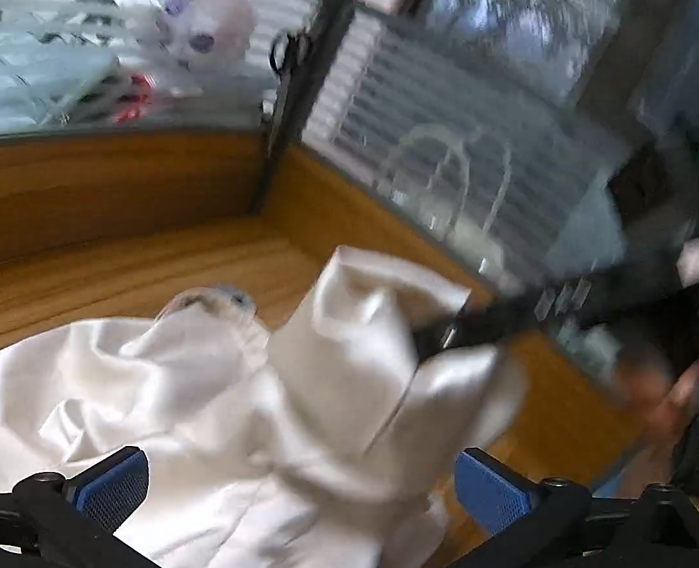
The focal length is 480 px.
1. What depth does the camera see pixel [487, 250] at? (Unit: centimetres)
The camera is 46.4 centimetres from pixel [487, 250].
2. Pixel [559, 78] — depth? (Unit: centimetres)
Approximately 105.6 centimetres.
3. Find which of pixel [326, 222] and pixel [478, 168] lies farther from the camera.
Pixel [326, 222] is more distant.
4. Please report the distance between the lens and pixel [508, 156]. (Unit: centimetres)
Approximately 43.3 centimetres.
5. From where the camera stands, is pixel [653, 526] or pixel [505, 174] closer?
Pixel [653, 526] is closer to the camera.
